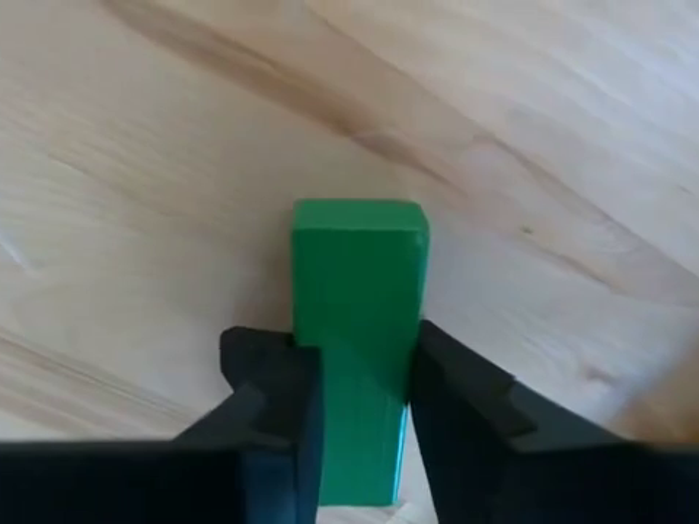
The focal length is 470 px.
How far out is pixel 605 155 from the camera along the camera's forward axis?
0.293ft

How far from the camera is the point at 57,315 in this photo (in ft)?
0.34

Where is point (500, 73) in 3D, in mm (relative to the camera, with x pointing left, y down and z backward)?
(-26, -32, -82)

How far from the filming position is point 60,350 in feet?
0.35

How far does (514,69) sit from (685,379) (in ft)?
0.28

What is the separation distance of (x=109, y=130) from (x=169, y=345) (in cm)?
4.9

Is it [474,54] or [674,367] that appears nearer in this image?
[474,54]

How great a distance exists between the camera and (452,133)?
87mm

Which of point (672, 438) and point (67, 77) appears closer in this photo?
point (67, 77)

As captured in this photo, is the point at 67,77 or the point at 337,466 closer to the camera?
the point at 67,77

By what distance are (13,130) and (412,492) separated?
0.13 metres

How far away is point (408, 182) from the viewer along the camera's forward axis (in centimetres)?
9.1

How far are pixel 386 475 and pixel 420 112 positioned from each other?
75mm

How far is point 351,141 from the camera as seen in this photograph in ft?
0.29

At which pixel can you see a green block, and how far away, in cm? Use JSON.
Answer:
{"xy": [357, 293], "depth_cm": 8.4}

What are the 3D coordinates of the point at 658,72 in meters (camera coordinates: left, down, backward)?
(-0.053, -0.032, -0.083)

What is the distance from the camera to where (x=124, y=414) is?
117 millimetres

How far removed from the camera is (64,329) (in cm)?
10.6
